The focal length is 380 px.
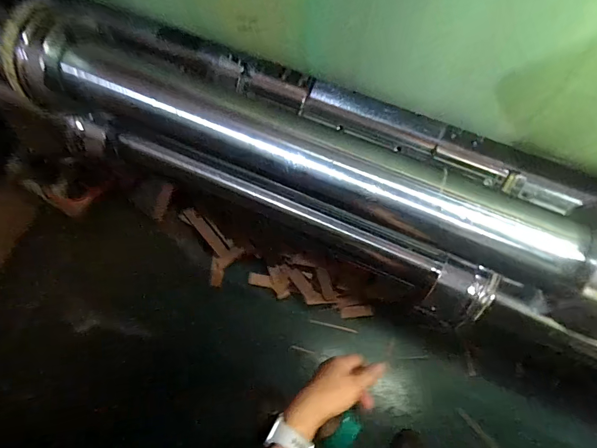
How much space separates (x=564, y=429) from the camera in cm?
113.4

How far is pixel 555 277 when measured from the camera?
399 millimetres

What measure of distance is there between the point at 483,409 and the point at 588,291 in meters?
1.023

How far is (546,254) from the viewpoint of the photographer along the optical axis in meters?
0.391

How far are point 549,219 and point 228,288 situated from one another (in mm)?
1082

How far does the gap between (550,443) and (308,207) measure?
1.162m

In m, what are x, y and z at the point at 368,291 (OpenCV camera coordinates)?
(0.240, 0.236, 1.303)

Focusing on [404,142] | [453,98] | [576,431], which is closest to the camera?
[453,98]

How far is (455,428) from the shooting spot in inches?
46.59

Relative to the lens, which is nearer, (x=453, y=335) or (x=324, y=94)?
(x=324, y=94)

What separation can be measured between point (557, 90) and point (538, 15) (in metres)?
0.067

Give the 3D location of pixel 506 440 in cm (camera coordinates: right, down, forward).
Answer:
(64.2, 67.0, 115.9)

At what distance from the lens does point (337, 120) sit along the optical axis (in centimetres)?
63.4

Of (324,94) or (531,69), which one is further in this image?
(324,94)

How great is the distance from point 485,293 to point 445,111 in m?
0.235

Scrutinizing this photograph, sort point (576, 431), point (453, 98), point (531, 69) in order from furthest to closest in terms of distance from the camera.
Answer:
1. point (576, 431)
2. point (453, 98)
3. point (531, 69)

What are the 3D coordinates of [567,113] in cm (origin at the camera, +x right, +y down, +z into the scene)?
(24.7, -10.1, 36.0)

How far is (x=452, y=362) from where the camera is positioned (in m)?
1.234

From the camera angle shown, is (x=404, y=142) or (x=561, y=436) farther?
(x=561, y=436)

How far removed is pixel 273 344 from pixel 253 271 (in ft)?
0.875

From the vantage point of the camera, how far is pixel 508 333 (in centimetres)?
121.7

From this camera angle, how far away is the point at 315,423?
403 millimetres

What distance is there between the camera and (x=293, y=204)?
0.571 m
